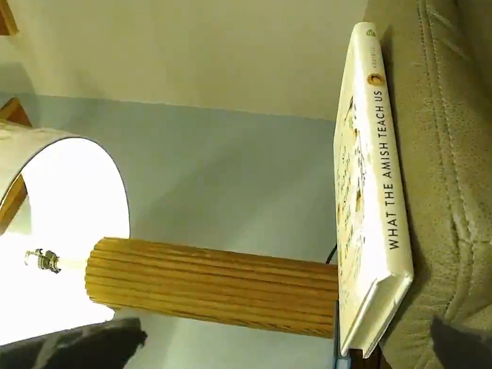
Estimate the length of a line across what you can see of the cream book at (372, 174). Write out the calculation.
True size: about 20.9 cm
Edges: (369, 22), (376, 345)
Apparent size = sqrt((376 - 369)^2 + (345 - 22)^2) = 323 px
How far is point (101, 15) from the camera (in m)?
1.353
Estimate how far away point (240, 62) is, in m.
1.412
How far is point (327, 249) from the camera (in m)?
1.231
